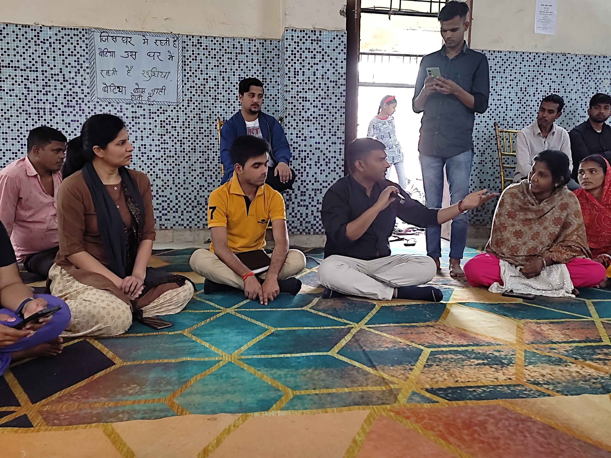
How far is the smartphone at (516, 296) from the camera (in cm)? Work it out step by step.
Edge pixels: (502, 293), (535, 297)
True span across the view ≈ 17.7 cm
Span in the image = √((535 − 502)² + (297 − 293)²) = 33 px
Focal length ≈ 460 px
Depth = focal length × true span ÷ span in the image = 460 × 17.7 ÷ 33 = 246.7 cm
